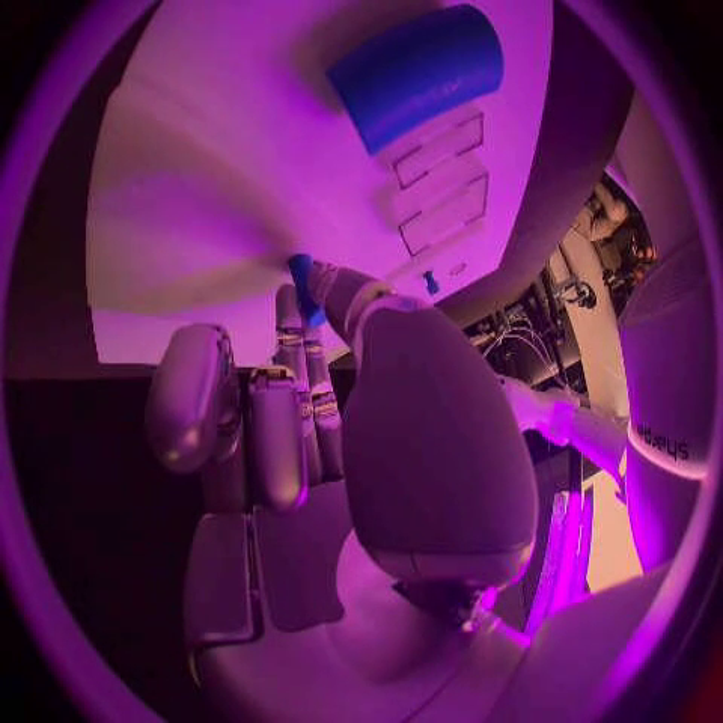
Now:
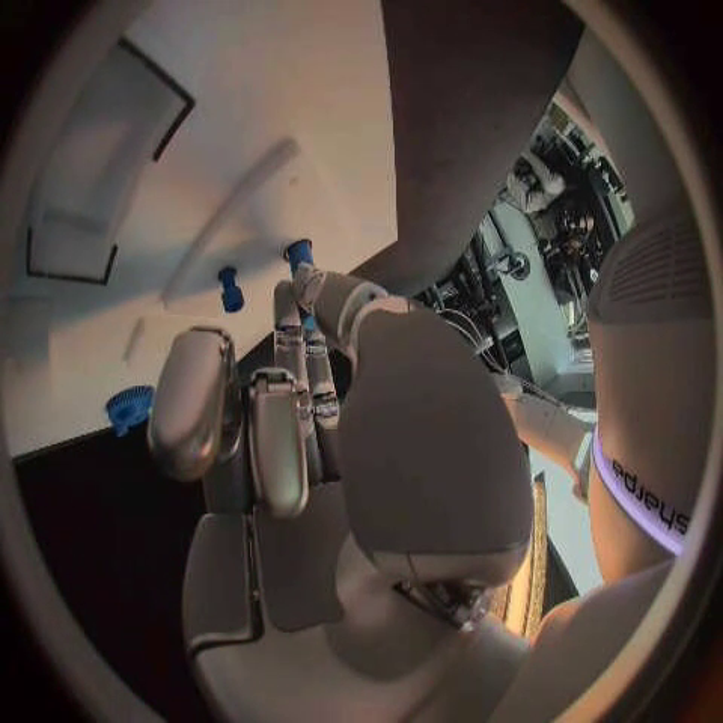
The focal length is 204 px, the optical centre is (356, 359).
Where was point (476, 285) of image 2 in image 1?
[544, 310]
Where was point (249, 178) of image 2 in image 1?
[461, 232]
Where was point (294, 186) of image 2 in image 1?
[472, 238]
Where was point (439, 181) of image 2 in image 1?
[527, 235]
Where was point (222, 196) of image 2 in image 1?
[449, 237]
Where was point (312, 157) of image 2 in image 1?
[483, 228]
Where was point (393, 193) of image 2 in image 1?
[504, 243]
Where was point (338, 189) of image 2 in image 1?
[484, 241]
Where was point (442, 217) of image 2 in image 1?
[524, 255]
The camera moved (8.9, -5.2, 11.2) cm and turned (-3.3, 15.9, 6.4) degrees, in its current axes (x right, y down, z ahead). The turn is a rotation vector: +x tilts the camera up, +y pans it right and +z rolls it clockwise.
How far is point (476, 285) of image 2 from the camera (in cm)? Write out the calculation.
In image 1: (544, 310)
Lens distortion: too large to triangulate
Estimated depth ≈ 52.0 cm
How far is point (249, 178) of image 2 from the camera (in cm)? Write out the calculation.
In image 1: (461, 232)
Lens distortion: too large to triangulate
Estimated depth ≈ 7.0 cm
